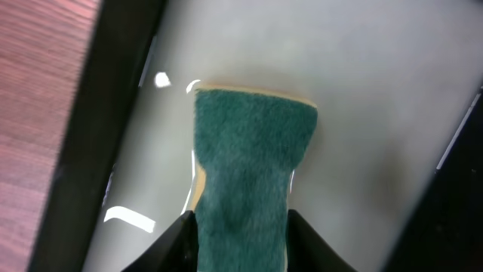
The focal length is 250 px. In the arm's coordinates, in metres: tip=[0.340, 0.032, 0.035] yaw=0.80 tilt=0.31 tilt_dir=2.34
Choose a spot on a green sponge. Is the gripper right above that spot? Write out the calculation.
Green sponge: pixel (255, 124)
Spot straight below the gripper: (239, 204)
Gap right in the picture ≈ 0.007 m
Gap up in the picture ≈ 0.036 m
Picture right, in the arm's axes = (cos(yaw), sin(yaw)) = (cos(0.80), sin(0.80)) = (0.697, 0.717)
Picture up, in the arm's axes = (-sin(yaw), cos(yaw)) = (-0.717, 0.697)
Move = gap right * picture right + gap up * picture up = 0.007 * (0.697, 0.717) + 0.036 * (-0.717, 0.697) = (-0.021, 0.030) m
Target = tip + move = (0.340, 0.032) + (-0.021, 0.030) = (0.319, 0.062) m
Distance to move = sqrt((-0.021)^2 + 0.030^2) = 0.037 m
Lined up (within 0.02 m)? 0.037 >= 0.02, so no
